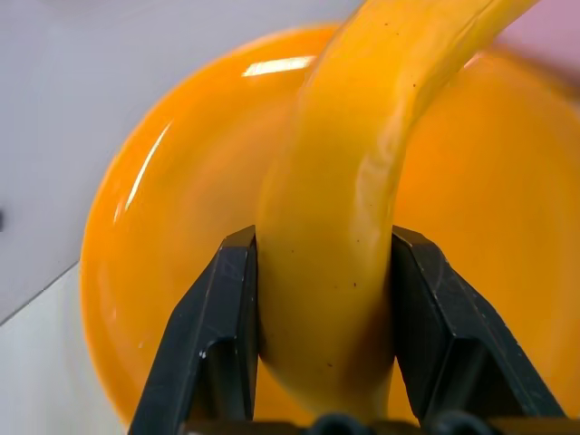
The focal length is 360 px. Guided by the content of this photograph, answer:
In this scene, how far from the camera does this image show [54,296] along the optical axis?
15.3 centimetres

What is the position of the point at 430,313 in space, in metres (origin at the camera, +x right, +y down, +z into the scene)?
(0.026, 0.017, 0.065)

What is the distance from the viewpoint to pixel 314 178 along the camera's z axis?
0.076 m

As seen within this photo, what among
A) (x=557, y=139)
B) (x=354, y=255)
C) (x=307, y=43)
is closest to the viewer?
(x=354, y=255)

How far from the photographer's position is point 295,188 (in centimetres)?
7.8

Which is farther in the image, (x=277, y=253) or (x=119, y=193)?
(x=119, y=193)

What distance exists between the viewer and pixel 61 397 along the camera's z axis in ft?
0.436

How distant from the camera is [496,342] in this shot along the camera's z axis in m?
0.061

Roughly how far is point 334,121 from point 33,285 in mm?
158

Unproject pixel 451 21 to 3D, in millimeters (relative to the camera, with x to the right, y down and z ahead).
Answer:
(37, -46, 82)

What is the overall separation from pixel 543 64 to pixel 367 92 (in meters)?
0.115

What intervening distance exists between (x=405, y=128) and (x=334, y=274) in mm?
36

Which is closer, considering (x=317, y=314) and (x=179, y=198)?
(x=317, y=314)

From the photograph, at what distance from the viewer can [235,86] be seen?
0.169 m

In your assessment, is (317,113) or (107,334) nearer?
(317,113)

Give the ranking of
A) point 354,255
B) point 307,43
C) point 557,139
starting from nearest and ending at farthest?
point 354,255 < point 557,139 < point 307,43

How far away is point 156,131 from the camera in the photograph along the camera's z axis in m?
0.168

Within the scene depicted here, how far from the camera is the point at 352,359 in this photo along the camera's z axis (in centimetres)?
7.5

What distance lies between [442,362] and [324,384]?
0.084 ft

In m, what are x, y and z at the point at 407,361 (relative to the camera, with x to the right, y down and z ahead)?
(0.024, 0.030, 0.074)

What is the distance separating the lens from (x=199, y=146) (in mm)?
169

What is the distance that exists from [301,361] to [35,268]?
0.485 feet
